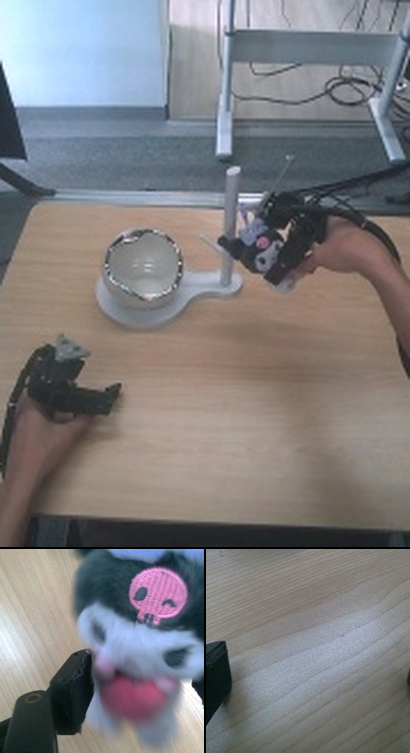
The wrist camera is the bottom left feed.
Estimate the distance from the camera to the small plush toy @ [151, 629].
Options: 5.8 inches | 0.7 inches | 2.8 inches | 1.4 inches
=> 2.8 inches
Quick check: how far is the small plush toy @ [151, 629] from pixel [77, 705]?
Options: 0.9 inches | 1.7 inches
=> 1.7 inches
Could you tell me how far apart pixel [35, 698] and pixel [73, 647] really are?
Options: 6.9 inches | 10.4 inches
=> 6.9 inches
